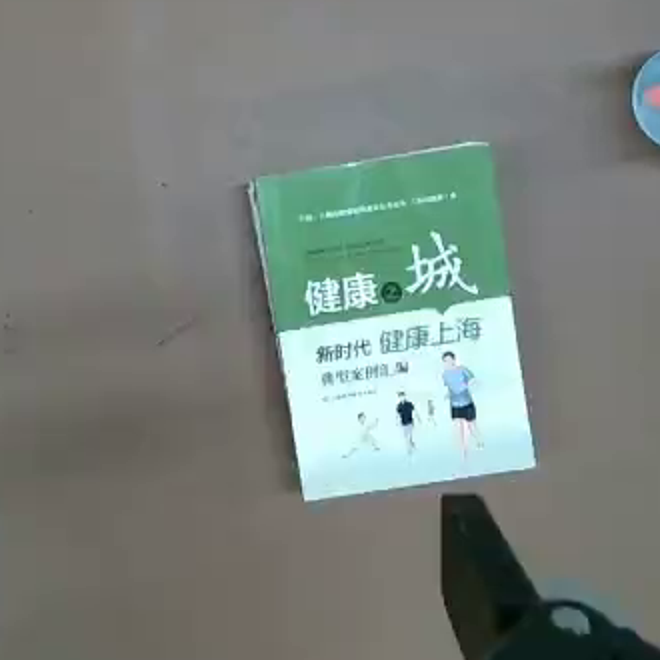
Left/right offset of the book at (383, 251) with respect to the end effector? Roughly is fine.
9 centimetres right

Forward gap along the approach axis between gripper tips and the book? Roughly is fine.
41 centimetres

